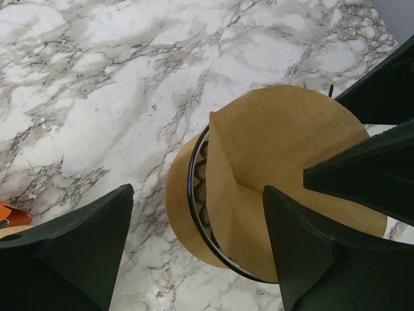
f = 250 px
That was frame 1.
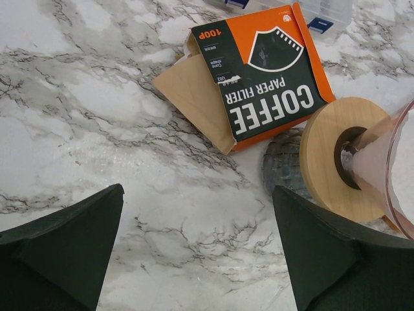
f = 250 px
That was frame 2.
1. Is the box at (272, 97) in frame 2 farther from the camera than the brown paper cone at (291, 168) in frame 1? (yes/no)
yes
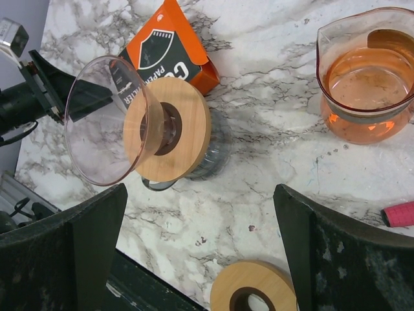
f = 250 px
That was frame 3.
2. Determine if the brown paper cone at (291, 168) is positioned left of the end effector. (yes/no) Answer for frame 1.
no
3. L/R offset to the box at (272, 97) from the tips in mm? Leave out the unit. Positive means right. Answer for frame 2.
+77
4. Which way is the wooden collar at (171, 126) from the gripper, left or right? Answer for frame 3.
left
